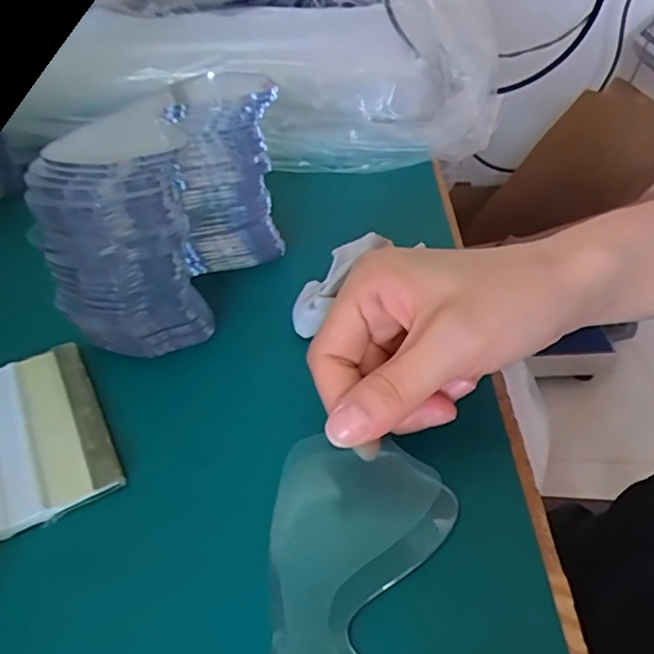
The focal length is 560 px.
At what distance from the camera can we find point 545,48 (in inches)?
38.82

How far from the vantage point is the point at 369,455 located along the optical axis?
0.686 ft

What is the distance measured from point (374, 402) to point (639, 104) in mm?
1164

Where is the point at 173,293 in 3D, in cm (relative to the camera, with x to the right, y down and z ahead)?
(-7.3, -1.6, 26.5)

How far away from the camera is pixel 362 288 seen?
8.41 inches

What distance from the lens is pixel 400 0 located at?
2.022 feet

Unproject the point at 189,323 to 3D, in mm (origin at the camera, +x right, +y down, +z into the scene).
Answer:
(-69, -2, 277)

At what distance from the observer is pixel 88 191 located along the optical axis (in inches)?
9.17

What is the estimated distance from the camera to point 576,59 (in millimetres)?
997

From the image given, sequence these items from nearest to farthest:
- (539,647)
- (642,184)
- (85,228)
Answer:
(539,647) < (85,228) < (642,184)

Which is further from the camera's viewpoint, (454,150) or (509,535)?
(454,150)

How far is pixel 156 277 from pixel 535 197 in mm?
977

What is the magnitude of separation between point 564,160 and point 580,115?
0.083 metres

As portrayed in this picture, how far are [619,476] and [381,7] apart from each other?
1014 mm

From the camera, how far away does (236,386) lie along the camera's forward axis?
0.359 m

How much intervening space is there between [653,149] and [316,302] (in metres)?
1.138

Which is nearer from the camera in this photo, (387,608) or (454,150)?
(387,608)

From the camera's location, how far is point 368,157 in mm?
454

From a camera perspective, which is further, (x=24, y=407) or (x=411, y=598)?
(x=24, y=407)

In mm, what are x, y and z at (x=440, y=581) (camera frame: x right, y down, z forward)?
(39, 86, 189)

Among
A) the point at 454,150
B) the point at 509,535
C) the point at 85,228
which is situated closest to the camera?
the point at 509,535

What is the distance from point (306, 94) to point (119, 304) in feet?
0.972

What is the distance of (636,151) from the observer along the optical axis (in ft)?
3.690
